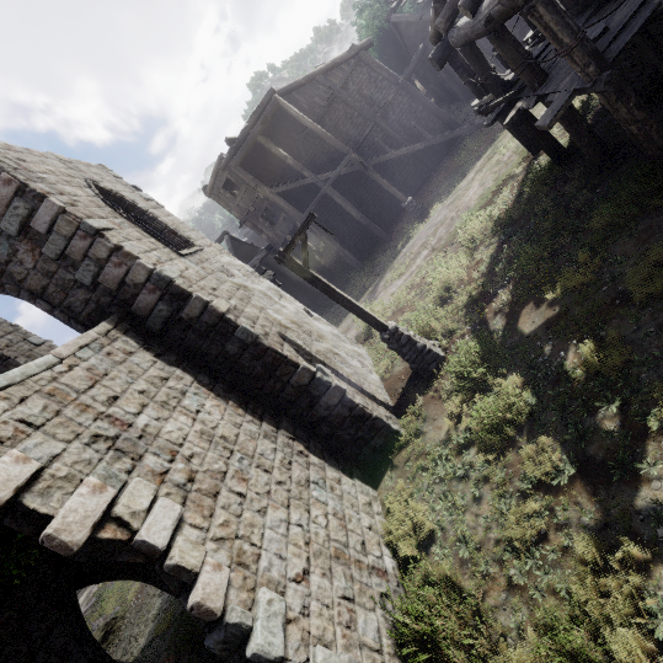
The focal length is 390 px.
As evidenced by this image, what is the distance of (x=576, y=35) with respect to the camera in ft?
21.4

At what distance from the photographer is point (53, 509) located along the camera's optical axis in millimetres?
4296

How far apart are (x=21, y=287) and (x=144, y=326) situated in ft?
8.55

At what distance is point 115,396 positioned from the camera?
6.28 meters

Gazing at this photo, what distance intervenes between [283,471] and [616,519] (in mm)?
5124

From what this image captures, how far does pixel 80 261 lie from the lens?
805 cm

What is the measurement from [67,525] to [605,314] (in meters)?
8.67

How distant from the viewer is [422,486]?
27.1 feet

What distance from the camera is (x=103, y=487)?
4.68 m

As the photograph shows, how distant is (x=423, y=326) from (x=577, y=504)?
668 centimetres

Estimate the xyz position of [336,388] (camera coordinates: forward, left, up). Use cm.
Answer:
(919, -11, -129)

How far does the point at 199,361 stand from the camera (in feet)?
29.1

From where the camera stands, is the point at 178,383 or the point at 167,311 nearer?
the point at 178,383

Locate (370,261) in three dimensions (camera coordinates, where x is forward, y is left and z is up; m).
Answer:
(24.54, -2.47, 4.45)

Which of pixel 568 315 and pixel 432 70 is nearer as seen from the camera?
pixel 568 315

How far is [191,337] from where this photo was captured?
8.70m

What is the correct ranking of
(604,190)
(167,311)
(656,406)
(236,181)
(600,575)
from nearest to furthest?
1. (600,575)
2. (656,406)
3. (167,311)
4. (604,190)
5. (236,181)

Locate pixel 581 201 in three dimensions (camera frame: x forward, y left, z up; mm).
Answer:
(9682, -6203, 3257)

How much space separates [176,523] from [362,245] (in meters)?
22.9

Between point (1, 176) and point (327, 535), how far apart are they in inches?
359

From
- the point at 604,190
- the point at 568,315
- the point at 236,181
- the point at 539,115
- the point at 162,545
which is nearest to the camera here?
the point at 162,545

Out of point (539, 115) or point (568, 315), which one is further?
point (539, 115)

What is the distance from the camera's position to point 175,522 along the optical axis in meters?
5.01
